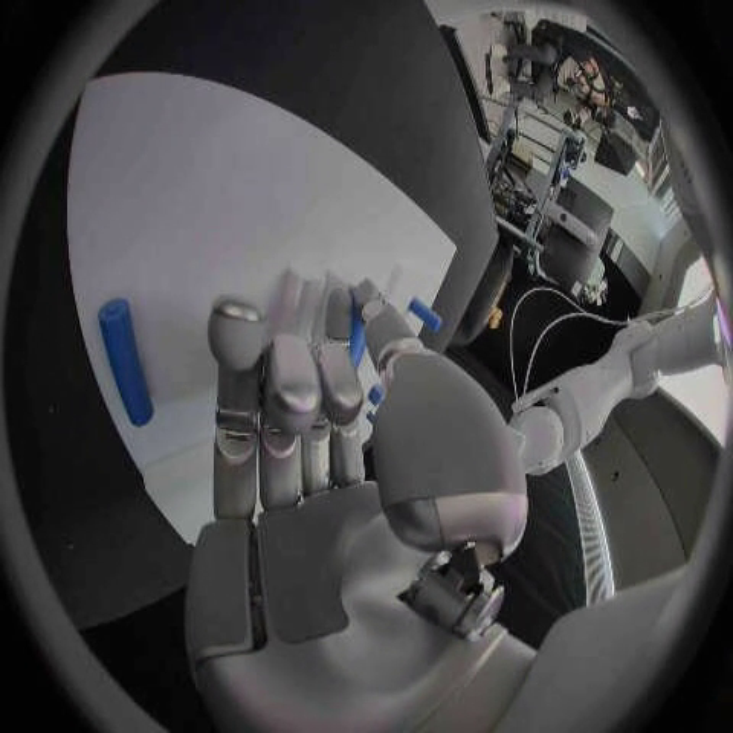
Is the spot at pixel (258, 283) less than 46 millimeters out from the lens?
No.
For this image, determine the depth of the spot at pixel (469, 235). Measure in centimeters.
It's about 32.1 centimeters away.
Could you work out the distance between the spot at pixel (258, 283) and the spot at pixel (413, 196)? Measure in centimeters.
Just about 15.3 centimeters.
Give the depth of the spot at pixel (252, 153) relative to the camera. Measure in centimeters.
Somewhere near 6.5 centimeters.
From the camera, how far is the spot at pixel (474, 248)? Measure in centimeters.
37.5 centimeters or so.
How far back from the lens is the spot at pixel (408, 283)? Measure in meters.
Close to 0.228 meters.
